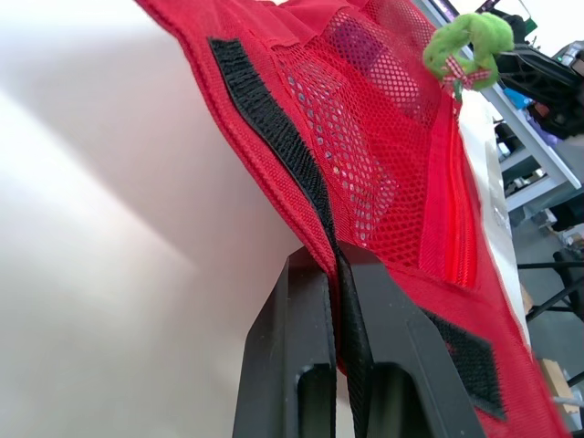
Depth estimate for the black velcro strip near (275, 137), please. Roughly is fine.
around 9 cm
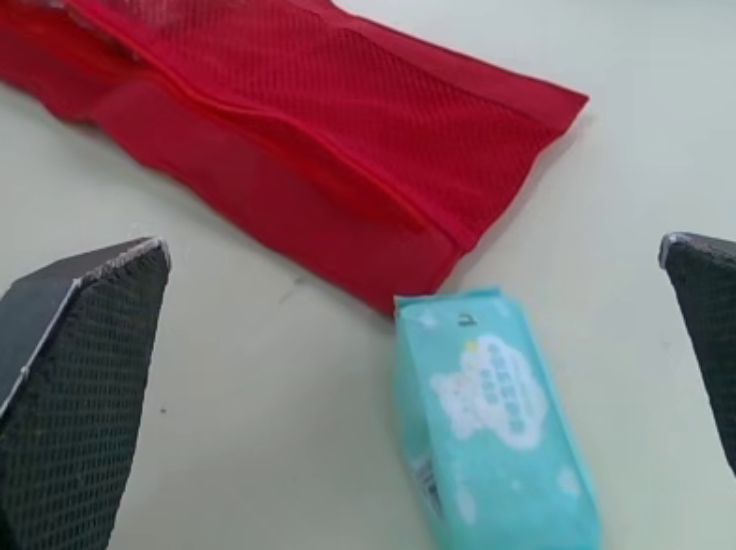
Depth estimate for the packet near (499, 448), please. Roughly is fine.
around 21 cm
